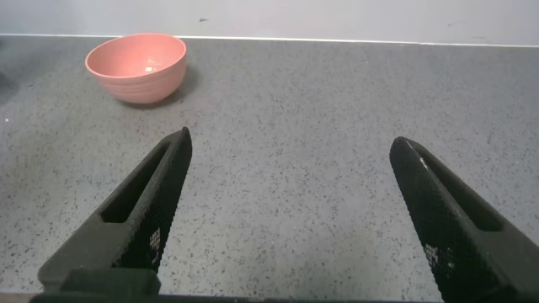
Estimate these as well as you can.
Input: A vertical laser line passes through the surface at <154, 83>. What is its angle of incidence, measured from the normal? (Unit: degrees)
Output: 72 deg
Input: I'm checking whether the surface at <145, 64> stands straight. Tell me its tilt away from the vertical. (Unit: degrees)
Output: 41 deg
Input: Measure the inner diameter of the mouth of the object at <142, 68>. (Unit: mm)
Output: 134 millimeters
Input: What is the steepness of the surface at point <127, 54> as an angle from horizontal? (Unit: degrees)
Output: 59 deg
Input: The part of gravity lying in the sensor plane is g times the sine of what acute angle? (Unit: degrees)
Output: 45 deg
